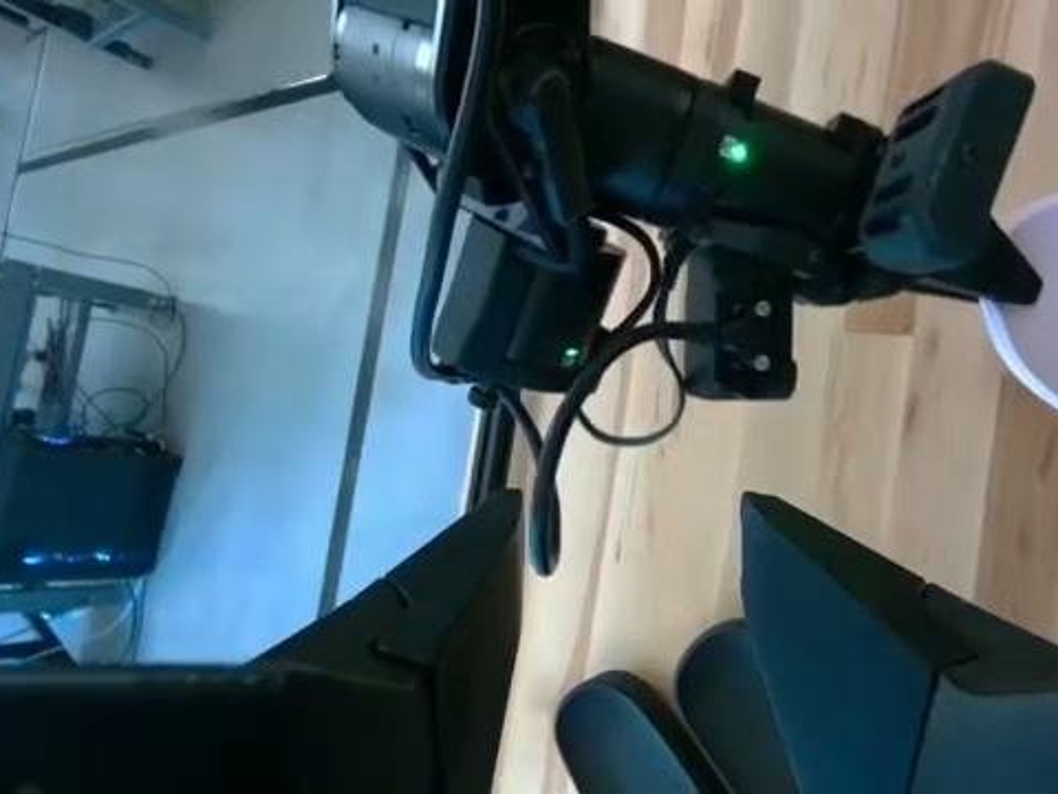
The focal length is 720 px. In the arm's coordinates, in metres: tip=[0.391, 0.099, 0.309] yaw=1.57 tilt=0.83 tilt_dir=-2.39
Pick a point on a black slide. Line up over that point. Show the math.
Black slide: pixel (721, 698)
Spot straight below the gripper: (982, 550)
Offset right in the picture ≈ -0.132 m
Offset up in the picture ≈ -0.078 m
Picture right, in the arm's axes = (cos(yaw), sin(yaw)) = (cos(1.57), sin(1.57)) = (0.001, 1.000)
Picture up, in the arm's axes = (-sin(yaw), cos(yaw)) = (-1.000, 0.001)
Move = offset right × picture right + offset up × picture up = -0.132 × (0.001, 1.000) + (-0.078) × (-1.000, 0.001) = (0.078, -0.132) m
New position = tip + move = (0.391, 0.099) + (0.078, -0.132) = (0.469, -0.033) m
Distance to move = √(0.078² + (-0.132)²) = 0.153 m
Already lined up (within 0.02 m)? 0.153 ≥ 0.02, so no
